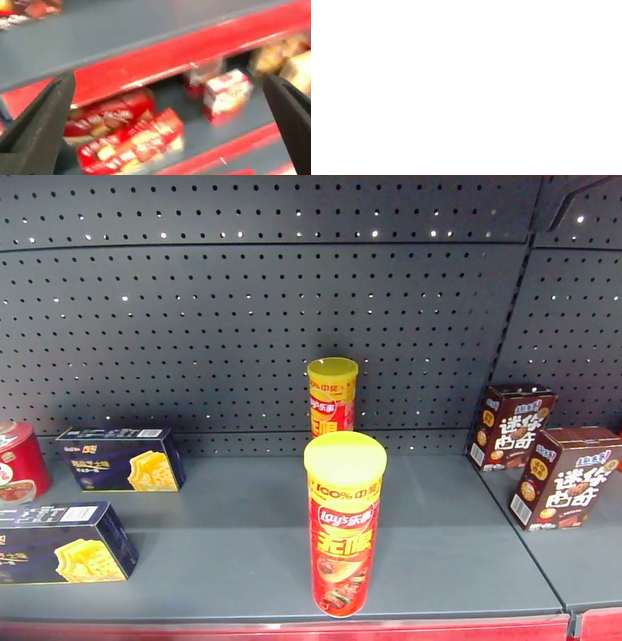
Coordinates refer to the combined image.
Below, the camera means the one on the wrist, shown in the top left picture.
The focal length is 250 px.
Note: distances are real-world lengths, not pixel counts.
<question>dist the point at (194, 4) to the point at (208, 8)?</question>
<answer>2.1 cm</answer>
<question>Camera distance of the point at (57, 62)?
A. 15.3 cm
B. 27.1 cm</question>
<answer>B</answer>
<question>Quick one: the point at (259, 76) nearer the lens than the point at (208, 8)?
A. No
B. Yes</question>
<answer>A</answer>
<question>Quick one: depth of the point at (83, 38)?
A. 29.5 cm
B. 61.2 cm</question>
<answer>A</answer>
